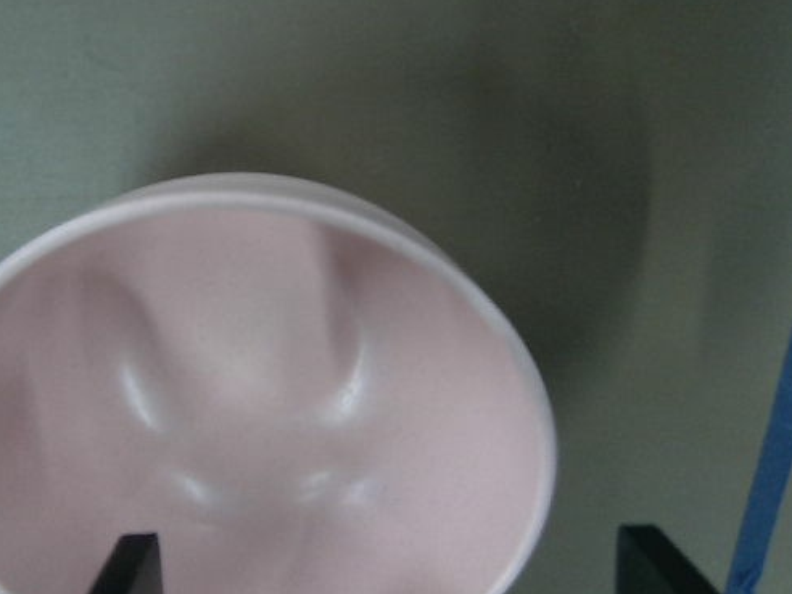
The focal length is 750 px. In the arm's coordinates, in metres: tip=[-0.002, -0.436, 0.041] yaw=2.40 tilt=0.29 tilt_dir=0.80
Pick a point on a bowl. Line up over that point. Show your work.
Bowl: at (234, 364)
Where the gripper would land: (377, 457)
Error right in the image: about -0.037 m
Error up in the image: about 0.021 m
Image right, in the arm's axes = (cos(yaw), sin(yaw)) = (cos(2.40), sin(2.40)) = (-0.737, 0.675)
Image up, in the arm's axes = (-sin(yaw), cos(yaw)) = (-0.675, -0.737)
Move = error right * image right + error up * image up = -0.037 * (-0.737, 0.675) + 0.021 * (-0.675, -0.737) = (0.013, -0.040) m
New position = tip + move = (-0.002, -0.436) + (0.013, -0.040) = (0.011, -0.476) m
Distance to move = sqrt(0.013^2 + (-0.040)^2) = 0.042 m
Already lined up (within 0.02 m)? 0.042 >= 0.02, so no
